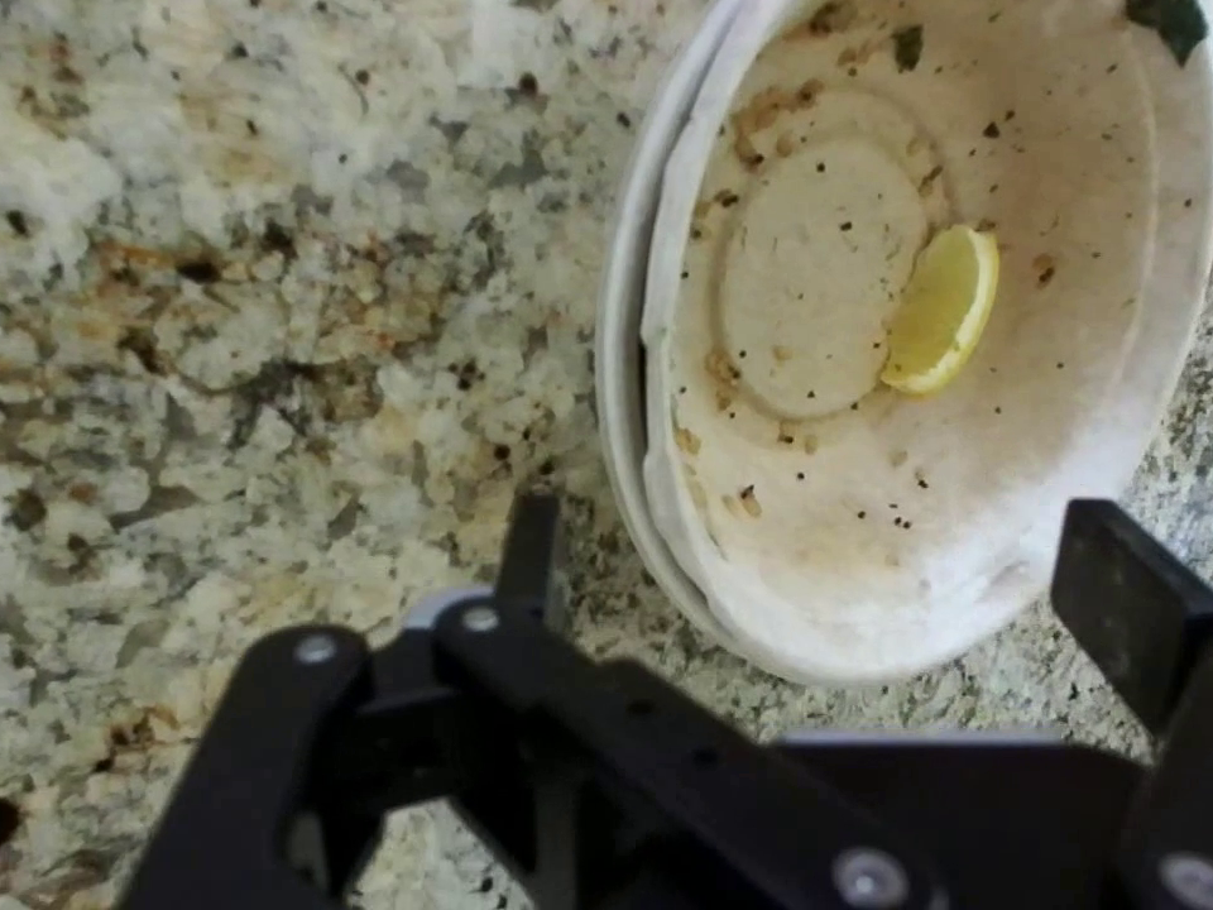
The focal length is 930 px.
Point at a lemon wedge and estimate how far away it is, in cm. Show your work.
Position in the image: (945, 311)
Edges: (910, 393), (976, 230)
Apparent span = √((976 − 910)² + (393 − 230)²) = 176 px
True span ≈ 5.5 cm
Distance from the camera = focal length × true span ÷ apparent span = 930 × 5.5 ÷ 176 = 29.1 cm
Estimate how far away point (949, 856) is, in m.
0.081
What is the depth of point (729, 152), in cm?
24.8
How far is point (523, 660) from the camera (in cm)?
10.7
